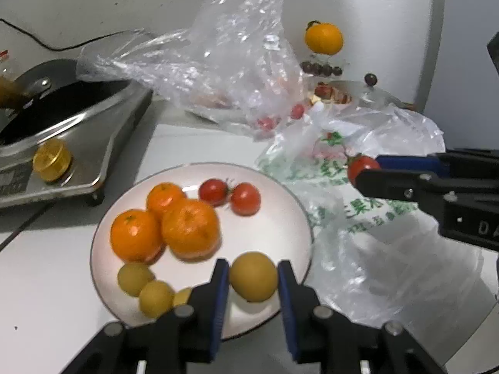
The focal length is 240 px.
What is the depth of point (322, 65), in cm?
50.2
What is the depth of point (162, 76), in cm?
31.9
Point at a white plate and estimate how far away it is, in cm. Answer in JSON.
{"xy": [284, 206], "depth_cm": 20.6}
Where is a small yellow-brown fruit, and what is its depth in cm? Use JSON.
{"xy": [252, 276], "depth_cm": 10.7}
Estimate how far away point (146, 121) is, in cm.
40.4
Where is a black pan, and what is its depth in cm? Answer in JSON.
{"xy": [60, 113], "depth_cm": 22.4}
